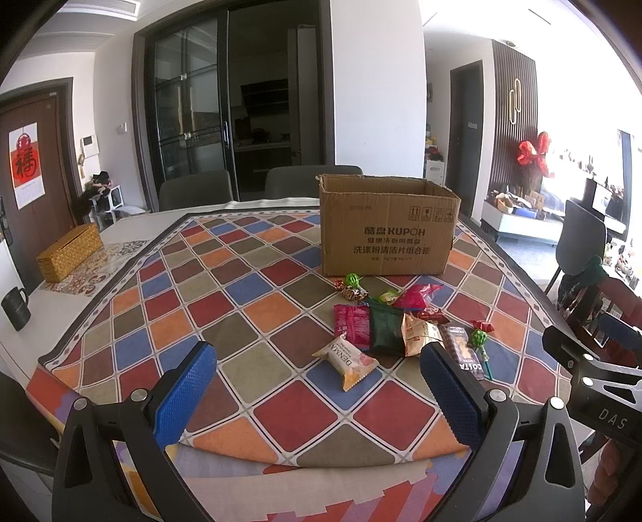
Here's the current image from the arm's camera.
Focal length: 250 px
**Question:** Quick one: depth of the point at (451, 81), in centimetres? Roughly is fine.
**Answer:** 228cm

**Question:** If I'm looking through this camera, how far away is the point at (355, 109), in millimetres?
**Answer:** 1251mm

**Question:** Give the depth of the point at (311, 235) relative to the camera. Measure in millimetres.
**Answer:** 577mm

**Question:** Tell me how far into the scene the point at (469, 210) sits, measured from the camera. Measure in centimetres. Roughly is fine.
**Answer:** 268cm

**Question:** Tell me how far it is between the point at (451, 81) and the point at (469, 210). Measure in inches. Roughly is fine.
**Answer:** 76in

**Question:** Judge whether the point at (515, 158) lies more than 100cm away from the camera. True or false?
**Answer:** true

